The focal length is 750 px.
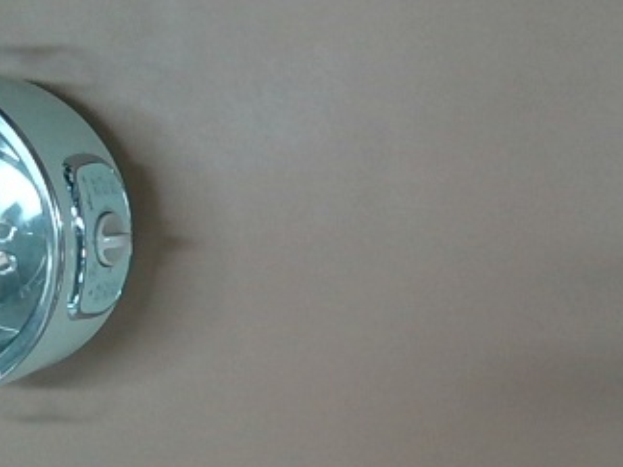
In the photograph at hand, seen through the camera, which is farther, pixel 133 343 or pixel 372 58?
pixel 133 343

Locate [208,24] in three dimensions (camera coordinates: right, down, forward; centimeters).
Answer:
(-8.2, -17.0, 63.3)

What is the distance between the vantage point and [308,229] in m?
0.63

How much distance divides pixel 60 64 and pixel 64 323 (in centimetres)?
22.8

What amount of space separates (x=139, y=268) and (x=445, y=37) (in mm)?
322

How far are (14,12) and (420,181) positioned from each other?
14.36 inches

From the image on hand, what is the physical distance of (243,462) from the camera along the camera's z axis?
66.1 centimetres

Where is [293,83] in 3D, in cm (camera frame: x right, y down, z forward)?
(-1.3, -12.2, 62.6)

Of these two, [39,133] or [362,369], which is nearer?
[39,133]

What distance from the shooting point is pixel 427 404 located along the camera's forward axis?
0.63 meters

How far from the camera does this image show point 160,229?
2.151 ft

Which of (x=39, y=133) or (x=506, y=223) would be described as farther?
(x=506, y=223)

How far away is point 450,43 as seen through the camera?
1.975 ft

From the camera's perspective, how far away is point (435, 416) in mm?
629

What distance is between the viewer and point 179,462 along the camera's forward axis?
67.2 cm

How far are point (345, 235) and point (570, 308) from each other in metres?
0.20

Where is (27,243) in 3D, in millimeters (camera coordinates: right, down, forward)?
(-217, 9, 604)

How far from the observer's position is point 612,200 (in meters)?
0.59

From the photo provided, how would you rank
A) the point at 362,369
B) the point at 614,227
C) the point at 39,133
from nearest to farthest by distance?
the point at 39,133, the point at 614,227, the point at 362,369

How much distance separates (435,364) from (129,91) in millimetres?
344

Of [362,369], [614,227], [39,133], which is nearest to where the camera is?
[39,133]

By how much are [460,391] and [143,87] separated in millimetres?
369

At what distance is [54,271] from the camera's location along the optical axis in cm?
53.5
